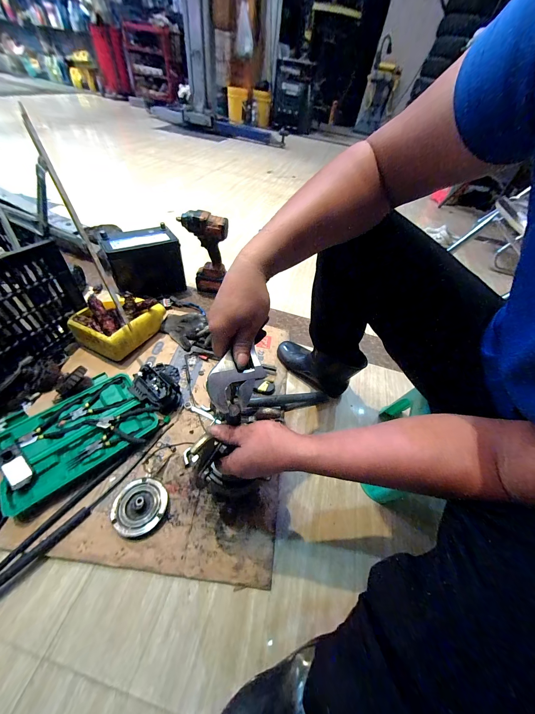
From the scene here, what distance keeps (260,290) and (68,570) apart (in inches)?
23.98

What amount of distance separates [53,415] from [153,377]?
24.7 cm

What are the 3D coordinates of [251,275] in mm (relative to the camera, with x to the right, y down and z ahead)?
(-18, -91, 276)

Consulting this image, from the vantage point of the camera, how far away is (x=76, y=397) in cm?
63.2

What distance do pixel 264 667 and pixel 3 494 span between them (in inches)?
22.24

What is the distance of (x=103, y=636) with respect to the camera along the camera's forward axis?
40.9 centimetres

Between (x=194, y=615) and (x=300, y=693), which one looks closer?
(x=300, y=693)

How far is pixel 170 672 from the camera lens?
39.3 cm

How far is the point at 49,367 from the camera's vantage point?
662mm

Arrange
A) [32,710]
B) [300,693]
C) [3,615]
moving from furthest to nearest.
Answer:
[3,615] > [32,710] > [300,693]

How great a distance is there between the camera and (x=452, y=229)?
4.992 feet

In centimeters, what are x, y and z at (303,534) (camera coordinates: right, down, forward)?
(7.6, 37.2, 51.5)

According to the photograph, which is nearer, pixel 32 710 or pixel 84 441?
pixel 32 710

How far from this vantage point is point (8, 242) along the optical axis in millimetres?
684

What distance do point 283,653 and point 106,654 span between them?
0.290m

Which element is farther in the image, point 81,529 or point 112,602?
point 81,529

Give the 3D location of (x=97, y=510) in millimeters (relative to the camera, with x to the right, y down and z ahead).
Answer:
(-345, 311, 498)

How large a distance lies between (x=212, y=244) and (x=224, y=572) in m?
0.902

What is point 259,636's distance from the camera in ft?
1.393

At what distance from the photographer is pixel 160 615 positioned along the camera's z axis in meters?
0.430

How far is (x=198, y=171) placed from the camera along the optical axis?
2195 millimetres

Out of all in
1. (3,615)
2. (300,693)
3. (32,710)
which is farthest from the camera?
(3,615)
